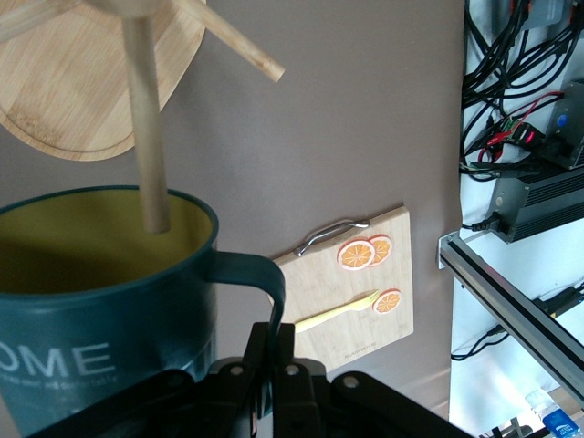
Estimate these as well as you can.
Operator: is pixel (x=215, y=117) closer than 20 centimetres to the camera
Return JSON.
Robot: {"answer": false}
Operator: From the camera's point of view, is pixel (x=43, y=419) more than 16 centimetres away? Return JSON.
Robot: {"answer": false}
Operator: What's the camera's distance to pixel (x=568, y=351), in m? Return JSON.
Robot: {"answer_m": 0.43}
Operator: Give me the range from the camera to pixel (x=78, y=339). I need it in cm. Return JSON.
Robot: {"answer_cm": 9}
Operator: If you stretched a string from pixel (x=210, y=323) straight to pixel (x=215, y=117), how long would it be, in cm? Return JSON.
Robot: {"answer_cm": 29}
